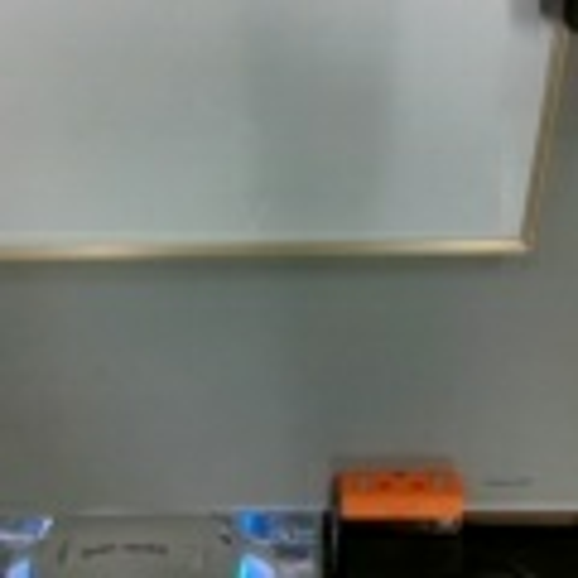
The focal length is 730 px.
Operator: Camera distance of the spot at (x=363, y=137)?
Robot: About 0.257 meters
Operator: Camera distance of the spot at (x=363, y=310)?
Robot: About 0.302 meters
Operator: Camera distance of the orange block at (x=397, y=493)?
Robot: About 0.337 meters
